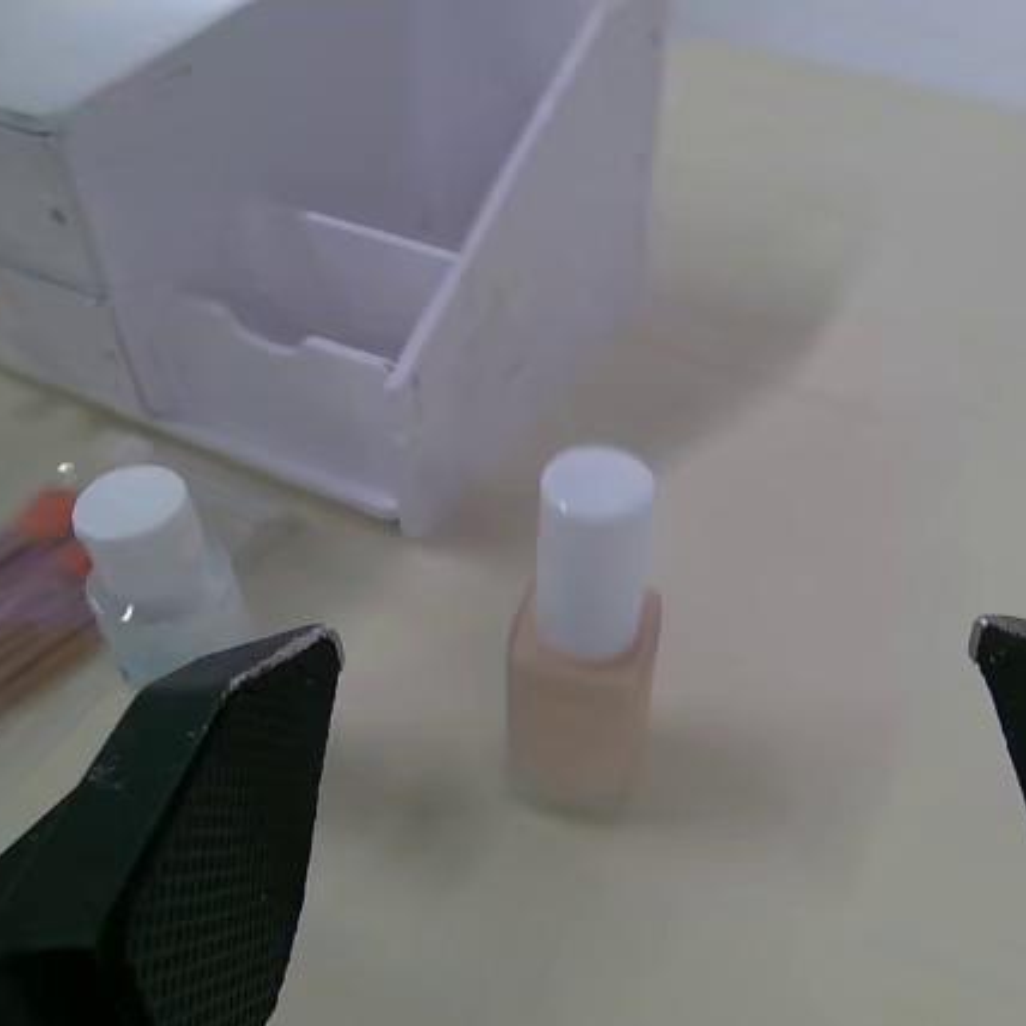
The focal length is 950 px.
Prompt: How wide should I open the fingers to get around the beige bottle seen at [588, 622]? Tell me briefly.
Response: Close to 33 mm.

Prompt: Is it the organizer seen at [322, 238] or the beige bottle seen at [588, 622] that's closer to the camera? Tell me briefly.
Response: The closer one is the beige bottle.

